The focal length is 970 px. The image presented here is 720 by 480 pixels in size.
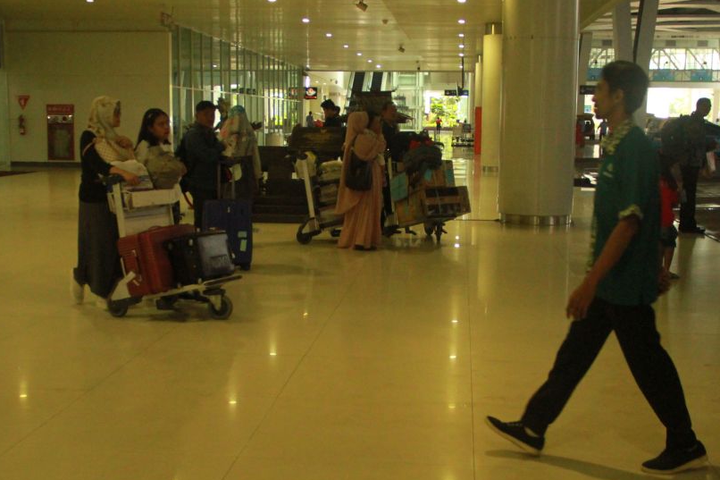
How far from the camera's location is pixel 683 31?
5812 cm

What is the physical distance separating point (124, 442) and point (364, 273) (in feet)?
16.6

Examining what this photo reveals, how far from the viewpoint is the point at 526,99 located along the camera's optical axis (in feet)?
43.3

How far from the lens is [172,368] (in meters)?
5.67

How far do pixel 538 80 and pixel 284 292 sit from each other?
6.32 m

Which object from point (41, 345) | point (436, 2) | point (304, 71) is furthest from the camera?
point (304, 71)

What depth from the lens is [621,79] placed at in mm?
3947

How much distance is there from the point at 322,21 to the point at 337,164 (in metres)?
18.4

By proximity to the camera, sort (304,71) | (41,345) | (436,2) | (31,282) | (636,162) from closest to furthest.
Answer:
(636,162)
(41,345)
(31,282)
(436,2)
(304,71)

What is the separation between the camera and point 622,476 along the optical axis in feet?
13.1

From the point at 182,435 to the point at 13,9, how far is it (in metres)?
24.7

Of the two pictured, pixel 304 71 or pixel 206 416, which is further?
pixel 304 71

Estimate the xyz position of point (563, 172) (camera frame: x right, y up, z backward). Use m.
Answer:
(2.82, 0.93, -13.46)

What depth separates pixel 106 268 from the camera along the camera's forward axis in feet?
24.3

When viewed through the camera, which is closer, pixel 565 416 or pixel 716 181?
pixel 565 416

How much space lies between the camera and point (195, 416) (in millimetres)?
4747

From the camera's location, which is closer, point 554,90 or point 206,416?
point 206,416

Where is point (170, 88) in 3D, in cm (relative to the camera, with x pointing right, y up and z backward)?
(-575, 456, -2966)

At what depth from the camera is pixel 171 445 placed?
4303mm

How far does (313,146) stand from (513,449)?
989 centimetres

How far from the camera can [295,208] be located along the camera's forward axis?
14210 millimetres

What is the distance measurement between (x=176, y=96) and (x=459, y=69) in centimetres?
2965

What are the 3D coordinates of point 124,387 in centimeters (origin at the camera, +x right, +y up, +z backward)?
(-128, -80, -526)
